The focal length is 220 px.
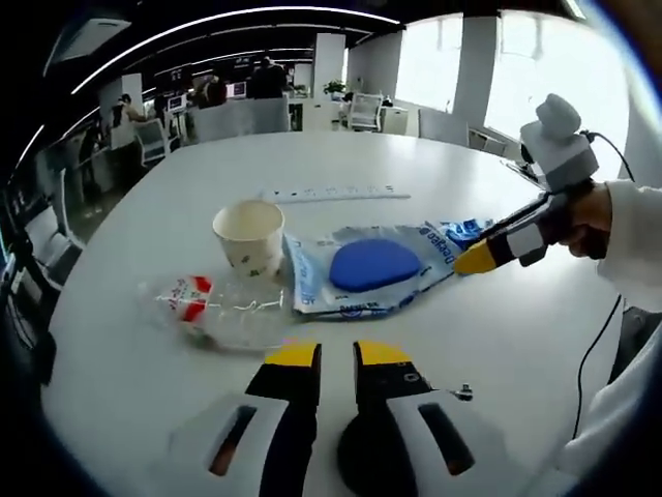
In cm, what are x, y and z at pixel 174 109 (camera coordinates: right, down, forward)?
(-236.5, -198.5, 201.6)

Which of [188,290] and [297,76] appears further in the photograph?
[297,76]

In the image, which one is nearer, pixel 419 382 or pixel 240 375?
pixel 419 382

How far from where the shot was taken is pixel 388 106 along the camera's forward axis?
279.7cm

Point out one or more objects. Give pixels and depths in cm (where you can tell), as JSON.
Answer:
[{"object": "paper cup", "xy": [249, 236]}, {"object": "white counter", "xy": [495, 342], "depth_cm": 18.5}]

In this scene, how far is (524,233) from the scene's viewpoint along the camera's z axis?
0.431 ft

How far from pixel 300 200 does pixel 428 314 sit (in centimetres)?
27.5

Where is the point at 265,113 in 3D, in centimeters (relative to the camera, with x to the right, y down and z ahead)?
(-32.6, -60.0, 81.8)

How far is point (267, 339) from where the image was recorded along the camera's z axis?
0.169 metres

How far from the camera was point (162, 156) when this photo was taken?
1795 mm

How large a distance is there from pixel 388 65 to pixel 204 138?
4.533m

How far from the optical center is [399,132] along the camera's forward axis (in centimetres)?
296.1

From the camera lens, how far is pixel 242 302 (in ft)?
0.509

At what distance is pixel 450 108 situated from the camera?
90.60 inches

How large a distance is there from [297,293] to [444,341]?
15.7 centimetres

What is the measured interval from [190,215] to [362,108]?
3.153 metres

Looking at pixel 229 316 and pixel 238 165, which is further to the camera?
pixel 238 165

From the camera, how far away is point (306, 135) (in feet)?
2.534
